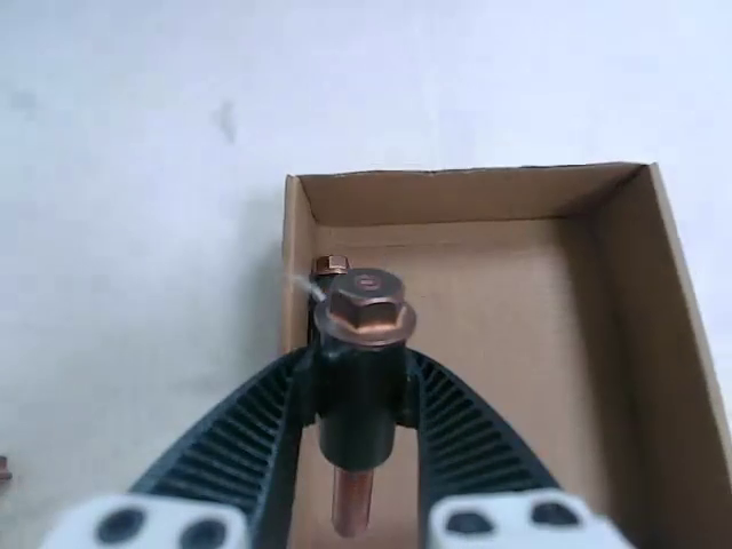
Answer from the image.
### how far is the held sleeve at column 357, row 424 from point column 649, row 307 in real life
0.149 m

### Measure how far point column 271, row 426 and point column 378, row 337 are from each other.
0.028 m

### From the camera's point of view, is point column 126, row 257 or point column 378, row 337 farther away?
Point column 126, row 257

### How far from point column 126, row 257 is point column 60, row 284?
0.032 m

